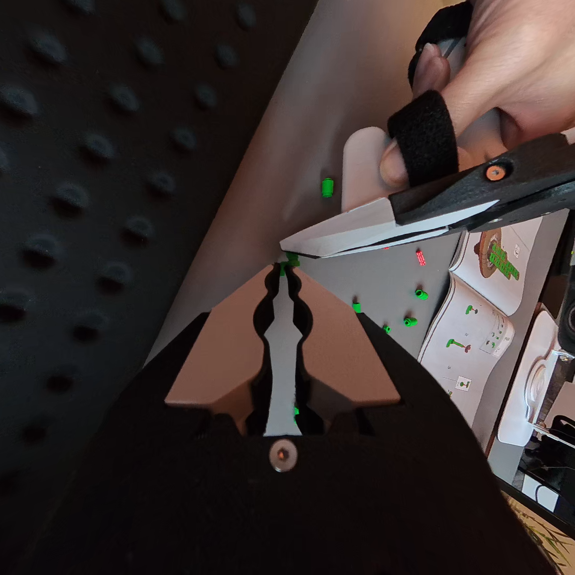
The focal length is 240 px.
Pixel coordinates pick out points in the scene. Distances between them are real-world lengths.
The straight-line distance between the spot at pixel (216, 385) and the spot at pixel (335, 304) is 5.5 cm.
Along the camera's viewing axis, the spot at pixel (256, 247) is 15.1 cm out.
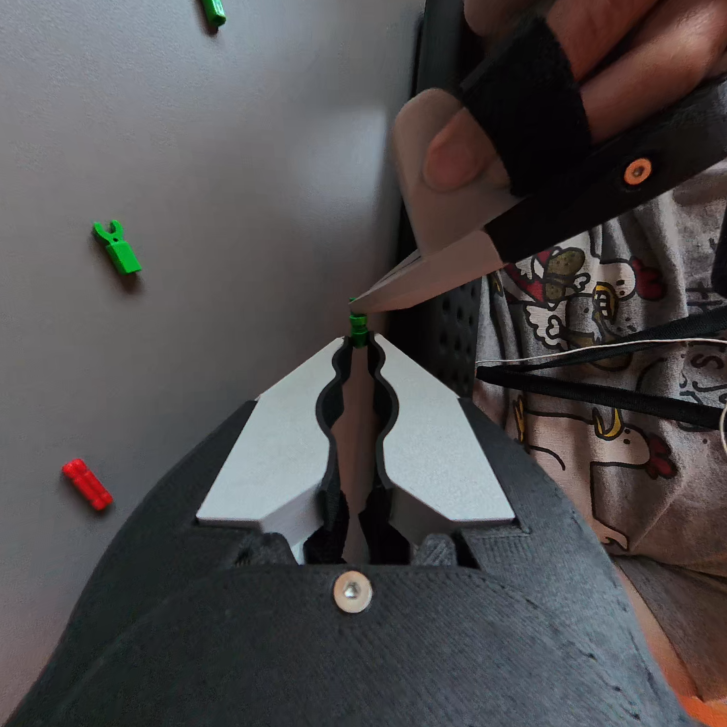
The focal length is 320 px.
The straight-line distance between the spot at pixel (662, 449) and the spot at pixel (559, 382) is 8.3 cm.
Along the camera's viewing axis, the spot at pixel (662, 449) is 24.1 cm out.
